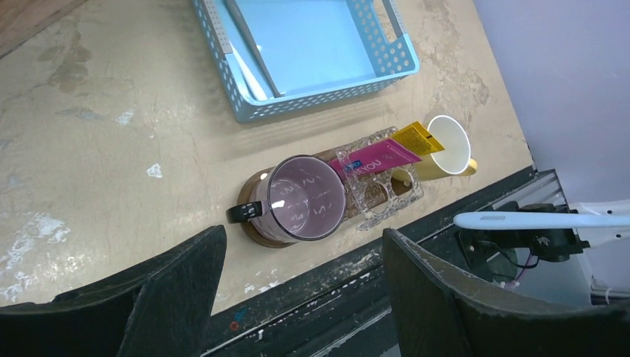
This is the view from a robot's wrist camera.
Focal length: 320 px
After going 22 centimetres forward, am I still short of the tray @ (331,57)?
Yes.
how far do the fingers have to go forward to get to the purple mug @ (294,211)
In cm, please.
About 16.0 centimetres.
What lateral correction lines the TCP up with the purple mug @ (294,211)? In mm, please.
24 millimetres to the left.
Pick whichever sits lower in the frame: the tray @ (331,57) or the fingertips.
The fingertips.
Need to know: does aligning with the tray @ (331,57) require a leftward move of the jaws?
No.
